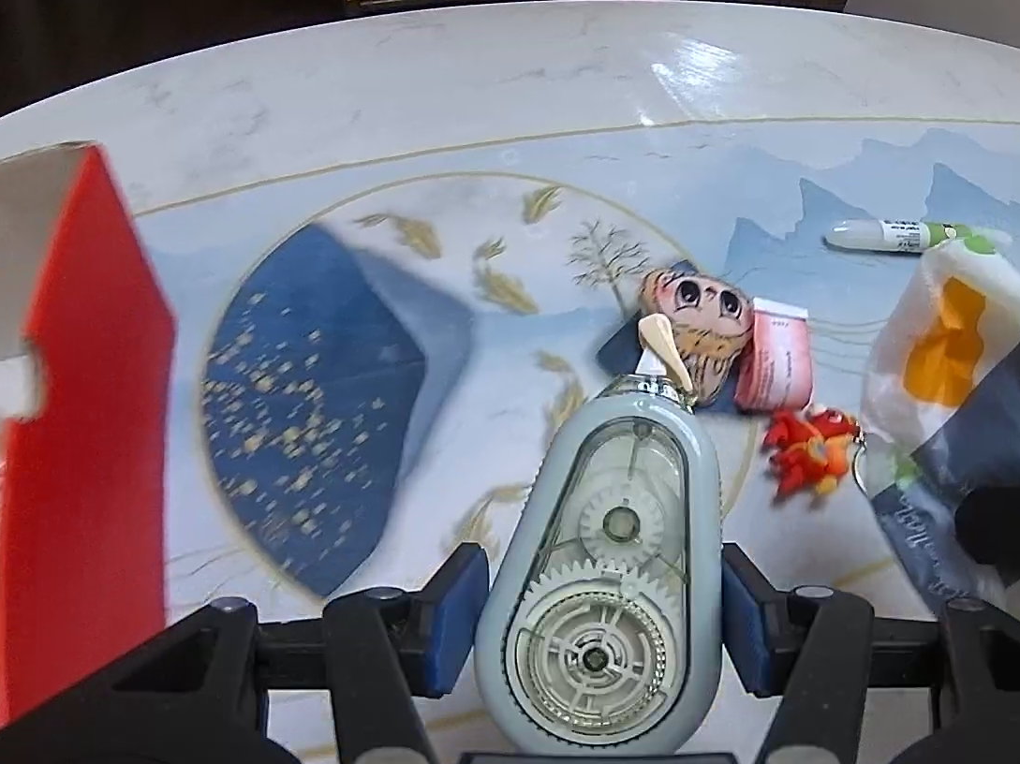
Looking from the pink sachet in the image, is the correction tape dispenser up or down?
Down

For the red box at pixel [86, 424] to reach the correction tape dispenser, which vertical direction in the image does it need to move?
Down

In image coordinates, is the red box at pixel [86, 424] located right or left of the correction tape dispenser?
Left

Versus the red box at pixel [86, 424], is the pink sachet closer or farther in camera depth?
Farther

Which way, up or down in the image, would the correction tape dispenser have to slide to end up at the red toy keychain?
Up

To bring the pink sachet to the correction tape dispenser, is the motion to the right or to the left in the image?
Left

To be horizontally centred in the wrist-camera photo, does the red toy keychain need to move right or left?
Left

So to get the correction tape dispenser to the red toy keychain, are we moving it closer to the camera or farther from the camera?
Farther

